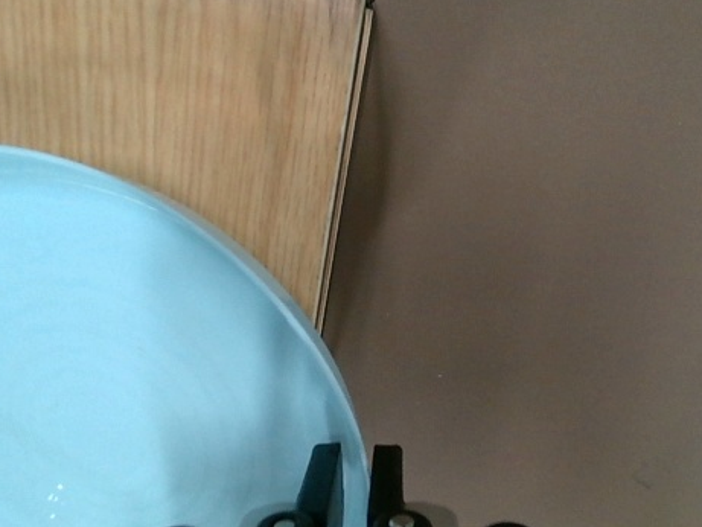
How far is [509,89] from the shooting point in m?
0.311

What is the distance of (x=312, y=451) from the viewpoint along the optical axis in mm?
156

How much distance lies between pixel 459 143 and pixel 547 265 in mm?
93

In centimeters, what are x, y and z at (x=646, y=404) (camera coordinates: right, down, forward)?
(19.9, 9.5, 38.2)

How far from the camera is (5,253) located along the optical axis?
6.70 inches

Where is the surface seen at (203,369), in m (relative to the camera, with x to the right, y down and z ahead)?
(-0.042, 0.030, 0.171)

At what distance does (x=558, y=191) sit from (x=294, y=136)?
0.714 ft

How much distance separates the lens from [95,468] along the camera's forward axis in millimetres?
195

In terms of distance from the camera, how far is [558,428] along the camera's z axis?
393 mm

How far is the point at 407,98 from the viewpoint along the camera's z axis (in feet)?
1.032

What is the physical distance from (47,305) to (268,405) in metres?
0.070

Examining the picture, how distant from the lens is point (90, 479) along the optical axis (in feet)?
0.644

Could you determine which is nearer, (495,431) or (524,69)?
(524,69)

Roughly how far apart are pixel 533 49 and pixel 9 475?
29.5 centimetres

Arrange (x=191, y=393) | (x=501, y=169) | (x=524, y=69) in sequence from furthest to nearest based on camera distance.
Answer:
(x=501, y=169)
(x=524, y=69)
(x=191, y=393)

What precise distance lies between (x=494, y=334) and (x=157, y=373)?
24.1cm

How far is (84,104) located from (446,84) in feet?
0.661

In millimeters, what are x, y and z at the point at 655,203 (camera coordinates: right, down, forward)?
(177, -35, 330)

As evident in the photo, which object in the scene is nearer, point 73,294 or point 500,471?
point 73,294

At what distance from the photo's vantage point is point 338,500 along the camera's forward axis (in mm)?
145

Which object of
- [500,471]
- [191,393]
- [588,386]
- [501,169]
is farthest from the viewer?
[500,471]

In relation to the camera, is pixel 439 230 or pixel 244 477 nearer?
pixel 244 477

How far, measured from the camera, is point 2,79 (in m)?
0.159
